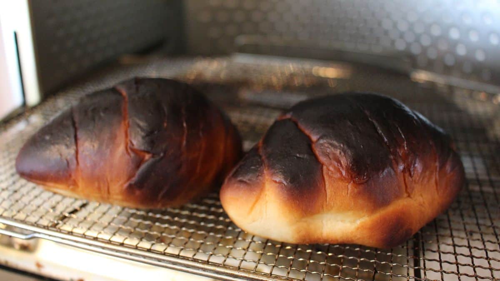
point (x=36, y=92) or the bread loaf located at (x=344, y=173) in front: the bread loaf located at (x=344, y=173)
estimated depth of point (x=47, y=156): 11.9 inches
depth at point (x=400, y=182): 11.1 inches
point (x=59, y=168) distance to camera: 11.8 inches
